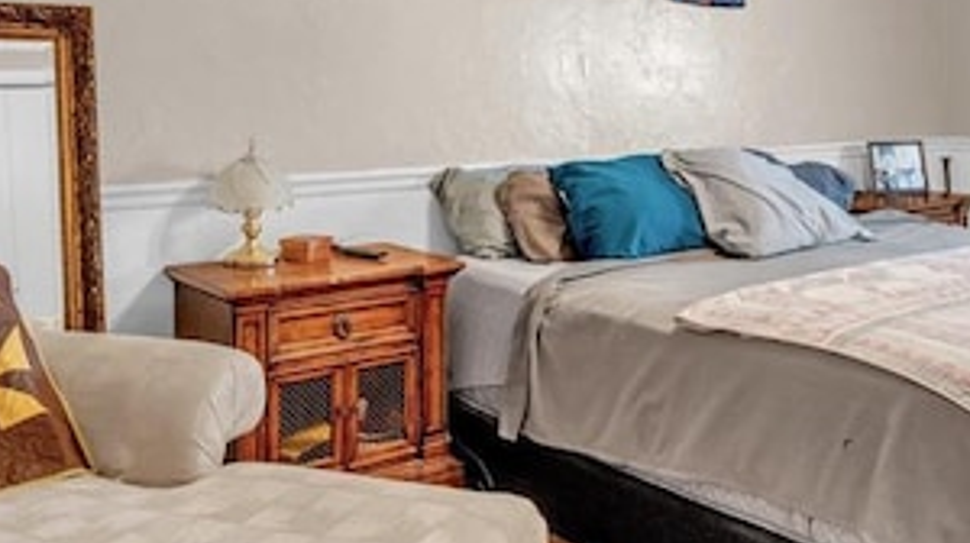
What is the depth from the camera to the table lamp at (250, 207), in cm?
287.5
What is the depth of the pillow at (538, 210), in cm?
337.9
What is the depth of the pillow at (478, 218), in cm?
341.4
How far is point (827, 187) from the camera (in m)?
4.094
